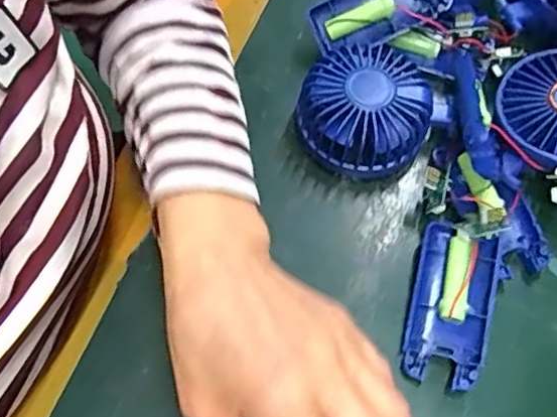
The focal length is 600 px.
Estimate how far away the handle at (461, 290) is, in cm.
34.7
